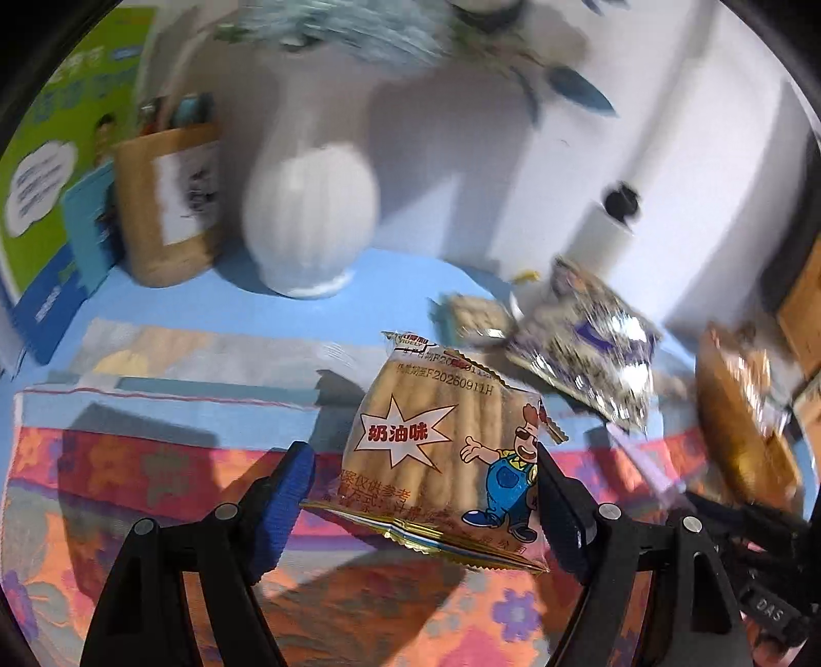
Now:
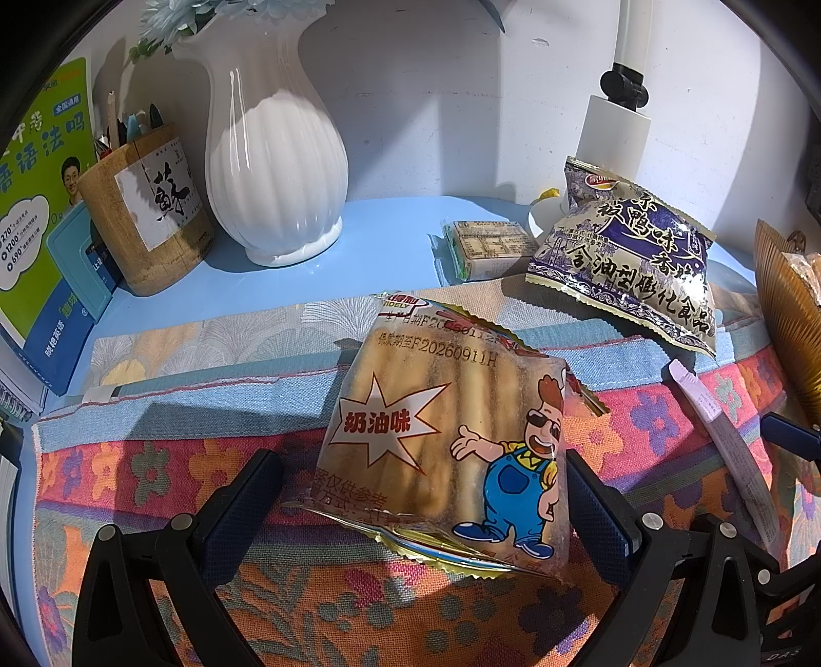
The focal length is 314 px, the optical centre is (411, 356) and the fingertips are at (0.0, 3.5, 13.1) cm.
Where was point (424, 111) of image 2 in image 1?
[444, 183]
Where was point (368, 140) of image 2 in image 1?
[391, 197]
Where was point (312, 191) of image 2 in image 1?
[345, 236]
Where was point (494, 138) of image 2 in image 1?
[497, 220]
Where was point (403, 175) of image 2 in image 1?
[411, 234]
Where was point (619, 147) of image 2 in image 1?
[602, 254]
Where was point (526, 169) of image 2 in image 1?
[514, 250]
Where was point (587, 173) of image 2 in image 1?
[570, 272]
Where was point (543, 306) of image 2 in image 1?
[517, 379]
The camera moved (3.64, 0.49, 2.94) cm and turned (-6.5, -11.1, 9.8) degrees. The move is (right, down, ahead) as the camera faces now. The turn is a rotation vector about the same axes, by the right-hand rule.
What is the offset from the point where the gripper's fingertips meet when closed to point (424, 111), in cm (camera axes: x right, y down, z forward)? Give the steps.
Match in image 1: (444, 183)
Lens distortion: noticeable, but triangulation still works here
Without the rotation = (444, 183) rotated by (6.5, 11.1, -9.8) degrees = (475, 118)
Disparity in x = 475 − 424 = 51 px
Pixels from centre = 475 − 411 = 64 px
Depth = (focal length × move right − pixels from centre × move ahead) / disparity = (314 × 3.64 − 64 × 2.94) / 51 = (1142.96 − 188.16) / 51 = 954.8 / 51 = 18.7 cm
Right of the camera ≈ 0.9 cm
Down from the camera ≈ -18.8 cm
From the fingertips = (right, down, depth) − fingertips = (0.9, -18.8, 18.7) − (0.0, 3.5, 13.1) = (0.9, -22.3, 5.6) cm
Between the fingers? no
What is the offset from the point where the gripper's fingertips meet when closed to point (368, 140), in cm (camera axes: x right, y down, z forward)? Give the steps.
Match in image 1: (391, 197)
Lens distortion: noticeable, but triangulation still works here
Without the rotation = (391, 197) rotated by (6.5, 11.1, -9.8) degrees = (421, 151)
Disparity in x = 421 − 368 = 53 px
Pixels from centre = 421 − 411 = 10 px
Depth = (focal length × move right − pixels from centre × move ahead) / disparity = (314 × 3.64 − 10 × 2.94) / 53 = (1142.96 − 29.4) / 53 = 1113.56 / 53 = 21.0 cm
Right of the camera ≈ -3.5 cm
Down from the camera ≈ -17.5 cm
From the fingertips = (right, down, depth) − fingertips = (-3.5, -17.5, 21.0) − (0.0, 3.5, 13.1) = (-3.5, -21.0, 7.9) cm
Between the fingers? no
